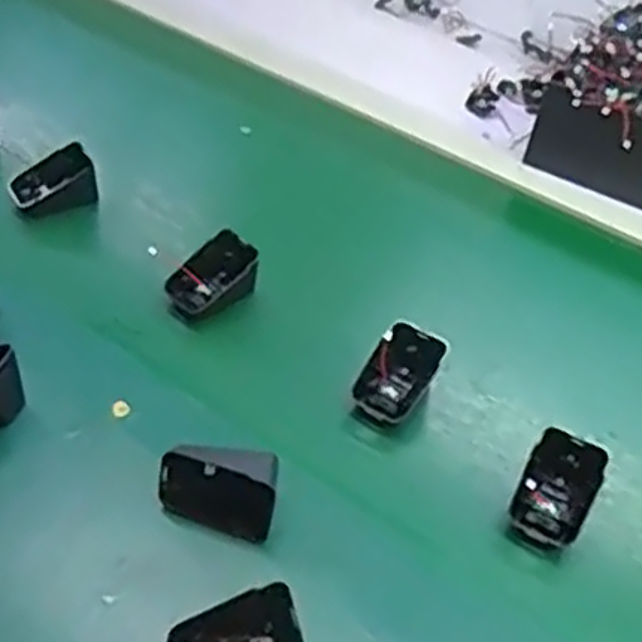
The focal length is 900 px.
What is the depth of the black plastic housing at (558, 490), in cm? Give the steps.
Edges: (582, 439), (534, 547)
Actual size ≈ 7.1 cm
Apparent size = √((582 − 534)² + (547 − 439)²) = 118 px
Distance = focal length × actual size / apparent size = 900 × 7.1 / 118 = 54.2 cm
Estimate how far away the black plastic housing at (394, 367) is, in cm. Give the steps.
Edges: (425, 331), (373, 422)
Actual size ≈ 7.0 cm
Apparent size = √((425 − 373)² + (422 − 331)²) = 105 px
Distance = focal length × actual size / apparent size = 900 × 7.0 / 105 = 60.0 cm
